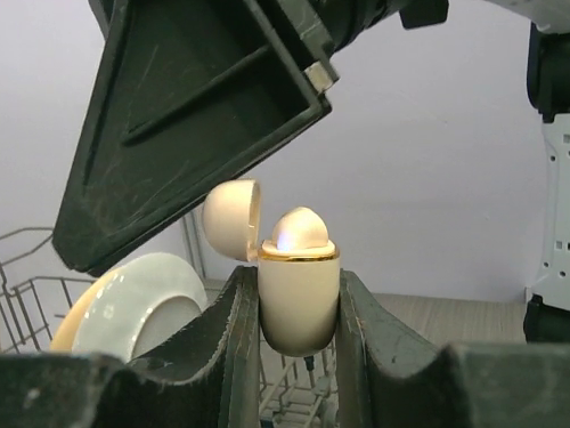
camera range to pixel 306,105 = 13.4 centimeters
pixel 335,210 vs pixel 229,203 nearer camera = pixel 229,203
pixel 357,201 camera range = 85.6 centimeters
pixel 384,243 depth estimate = 85.2 centimeters
Euclidean pixel 384,243–pixel 26,339 = 62.1 centimeters
pixel 489,284 camera distance = 78.7 centimeters
3D distance between pixel 335,210 and pixel 357,201 = 4.9 centimeters
est. distance pixel 229,203 to pixel 306,105 = 3.7 centimeters
